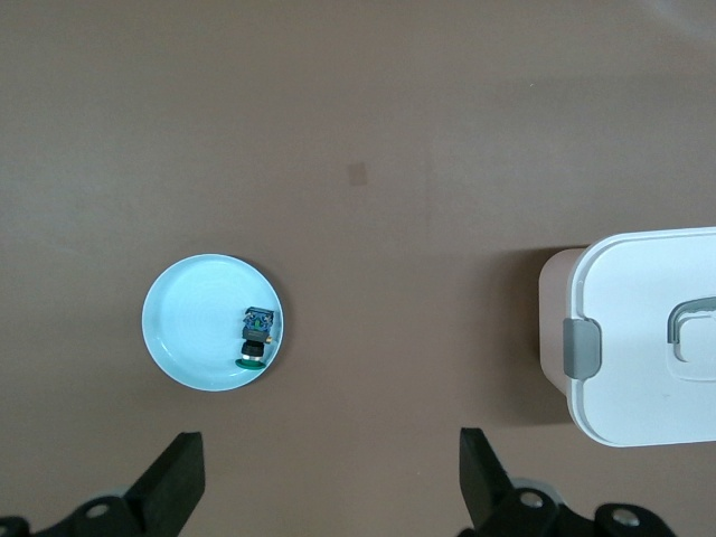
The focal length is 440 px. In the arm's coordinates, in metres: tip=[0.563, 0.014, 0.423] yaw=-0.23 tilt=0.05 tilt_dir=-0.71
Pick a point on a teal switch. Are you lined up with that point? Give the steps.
Teal switch: pixel (255, 333)
Where the gripper would land: (341, 284)
Error right in the image ≈ -0.113 m
Error up in the image ≈ -0.057 m
Image right, in the arm's axes = (cos(yaw), sin(yaw)) = (cos(-0.23), sin(-0.23)) = (0.974, -0.228)
Image up, in the arm's axes = (-sin(yaw), cos(yaw)) = (0.228, 0.974)
Move = error right * image right + error up * image up = -0.113 * (0.974, -0.228) + (-0.057) * (0.228, 0.974) = (-0.123, -0.030) m
Target = tip + move = (0.563, 0.014) + (-0.123, -0.030) = (0.440, -0.016) m
Distance to move = sqrt((-0.123)^2 + (-0.030)^2) = 0.127 m
Lined up (within 0.02 m)? 0.127 >= 0.02, so no
